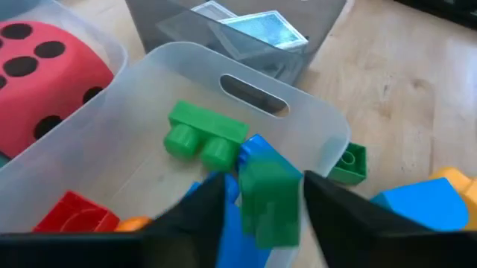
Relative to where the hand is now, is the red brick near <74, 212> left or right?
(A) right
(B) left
(B) left
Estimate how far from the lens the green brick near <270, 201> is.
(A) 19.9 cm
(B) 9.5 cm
(B) 9.5 cm
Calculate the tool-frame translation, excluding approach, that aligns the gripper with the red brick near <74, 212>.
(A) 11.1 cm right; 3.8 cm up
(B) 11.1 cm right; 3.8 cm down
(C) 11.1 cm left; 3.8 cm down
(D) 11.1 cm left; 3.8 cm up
(C) 11.1 cm left; 3.8 cm down
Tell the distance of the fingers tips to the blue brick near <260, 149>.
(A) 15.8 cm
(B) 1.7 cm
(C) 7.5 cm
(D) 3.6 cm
(C) 7.5 cm
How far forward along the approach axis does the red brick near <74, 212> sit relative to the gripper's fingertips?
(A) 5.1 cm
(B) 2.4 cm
(B) 2.4 cm
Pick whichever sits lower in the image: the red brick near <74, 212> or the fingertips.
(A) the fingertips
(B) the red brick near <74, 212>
(B) the red brick near <74, 212>
